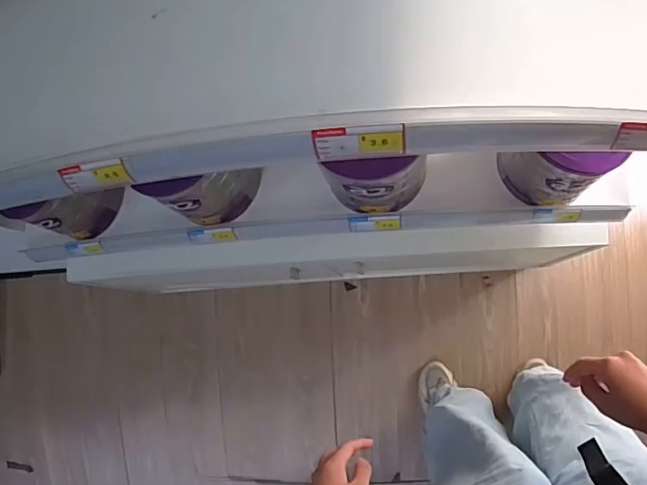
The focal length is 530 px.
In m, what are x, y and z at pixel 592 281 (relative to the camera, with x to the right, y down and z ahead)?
(0.694, 0.096, 1.251)

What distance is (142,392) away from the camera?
137.0 cm

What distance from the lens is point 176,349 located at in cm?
136.0

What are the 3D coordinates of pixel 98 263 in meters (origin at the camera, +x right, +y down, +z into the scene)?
(-0.390, 0.027, 0.852)

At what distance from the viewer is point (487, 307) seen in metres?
1.271

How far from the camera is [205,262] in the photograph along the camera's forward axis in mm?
844

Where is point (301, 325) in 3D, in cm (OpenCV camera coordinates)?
(-5.6, 20.5, 131.5)

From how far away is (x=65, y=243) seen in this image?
0.748 m

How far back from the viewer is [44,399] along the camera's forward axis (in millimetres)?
1408

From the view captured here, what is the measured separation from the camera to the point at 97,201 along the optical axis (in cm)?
67.5

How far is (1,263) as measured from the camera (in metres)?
0.732

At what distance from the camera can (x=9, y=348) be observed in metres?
1.457
